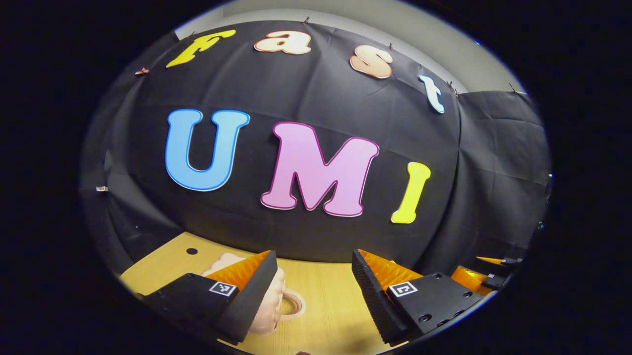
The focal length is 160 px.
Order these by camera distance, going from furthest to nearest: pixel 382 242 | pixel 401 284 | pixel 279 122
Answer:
pixel 382 242 → pixel 279 122 → pixel 401 284

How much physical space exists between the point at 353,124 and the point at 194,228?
0.796 metres

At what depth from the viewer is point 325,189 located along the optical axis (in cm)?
50.3

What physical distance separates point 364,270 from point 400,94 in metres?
0.731

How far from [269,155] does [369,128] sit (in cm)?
34.8

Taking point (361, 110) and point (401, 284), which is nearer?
point (401, 284)

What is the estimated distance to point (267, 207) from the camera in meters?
0.496

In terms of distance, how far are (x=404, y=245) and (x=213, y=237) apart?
0.875 metres

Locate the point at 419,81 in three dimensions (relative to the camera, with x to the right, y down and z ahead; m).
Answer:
(0.544, -0.581, 0.526)

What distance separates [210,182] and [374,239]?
66.7cm

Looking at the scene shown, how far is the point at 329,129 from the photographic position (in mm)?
479

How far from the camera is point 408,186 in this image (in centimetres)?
56.4

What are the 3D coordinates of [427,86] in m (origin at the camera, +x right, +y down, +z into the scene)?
(0.605, -0.575, 0.536)

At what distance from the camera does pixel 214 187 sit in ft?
1.465

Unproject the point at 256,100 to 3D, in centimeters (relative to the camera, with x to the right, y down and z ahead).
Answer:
(-19.0, -29.7, 43.2)

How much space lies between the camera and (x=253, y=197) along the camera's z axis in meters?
0.481

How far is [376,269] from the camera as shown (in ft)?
0.293

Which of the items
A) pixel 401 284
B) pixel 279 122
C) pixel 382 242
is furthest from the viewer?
pixel 382 242

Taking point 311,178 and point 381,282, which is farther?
point 311,178

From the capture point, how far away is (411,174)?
55.9 centimetres

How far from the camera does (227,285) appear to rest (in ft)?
0.198

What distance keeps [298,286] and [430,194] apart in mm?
724

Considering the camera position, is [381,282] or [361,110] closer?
[381,282]
